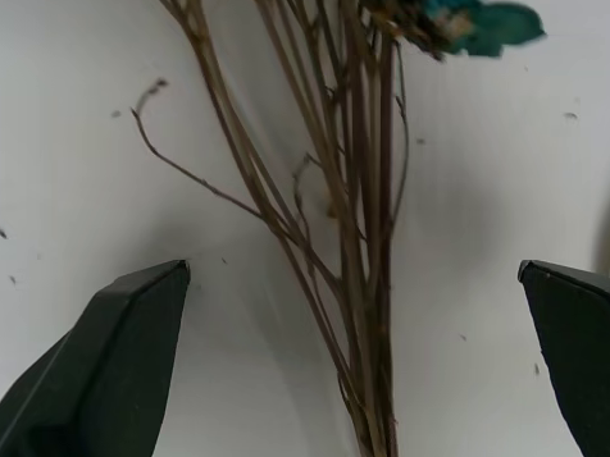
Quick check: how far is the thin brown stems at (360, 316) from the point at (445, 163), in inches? 1.6 in
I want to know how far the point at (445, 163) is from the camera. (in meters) 0.119 m
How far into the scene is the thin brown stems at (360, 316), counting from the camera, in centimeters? 11.1 cm
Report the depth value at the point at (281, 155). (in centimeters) 10.8 cm
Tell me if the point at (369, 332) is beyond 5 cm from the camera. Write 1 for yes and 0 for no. 1
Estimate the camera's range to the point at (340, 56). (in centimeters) 10.6 cm
